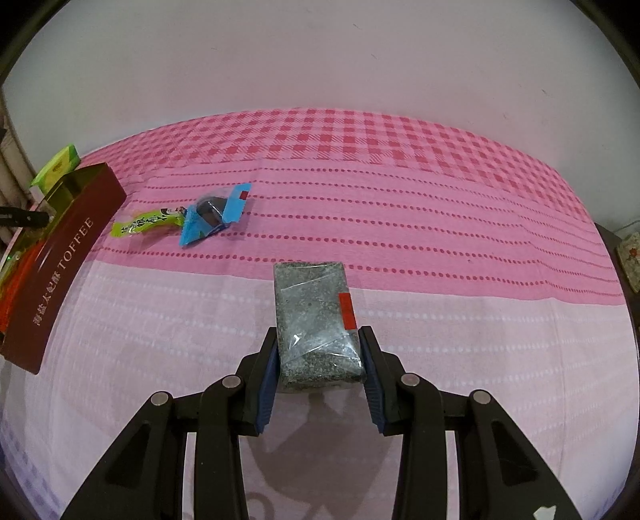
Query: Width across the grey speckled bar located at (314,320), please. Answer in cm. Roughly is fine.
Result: Close to 4 cm.
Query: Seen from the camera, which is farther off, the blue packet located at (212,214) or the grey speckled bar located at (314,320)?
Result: Probably the blue packet.
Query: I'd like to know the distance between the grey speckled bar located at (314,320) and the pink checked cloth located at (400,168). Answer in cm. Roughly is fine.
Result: approx 17 cm
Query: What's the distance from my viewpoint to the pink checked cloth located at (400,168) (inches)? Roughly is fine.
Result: Approximately 8 in.
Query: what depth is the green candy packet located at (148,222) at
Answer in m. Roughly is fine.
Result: Around 0.15 m.
